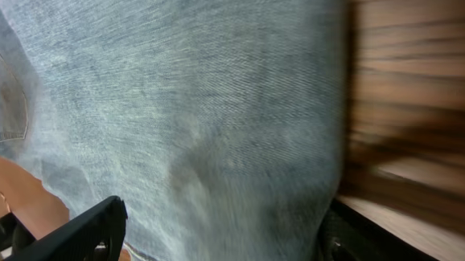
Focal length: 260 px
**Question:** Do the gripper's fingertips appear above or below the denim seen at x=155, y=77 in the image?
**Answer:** below

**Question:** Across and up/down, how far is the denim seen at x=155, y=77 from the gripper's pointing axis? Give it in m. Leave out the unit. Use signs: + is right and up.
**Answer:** [-0.028, 0.039]

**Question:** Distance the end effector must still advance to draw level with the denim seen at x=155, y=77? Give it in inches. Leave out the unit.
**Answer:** 1.4

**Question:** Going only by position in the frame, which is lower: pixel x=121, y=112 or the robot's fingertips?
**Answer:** the robot's fingertips

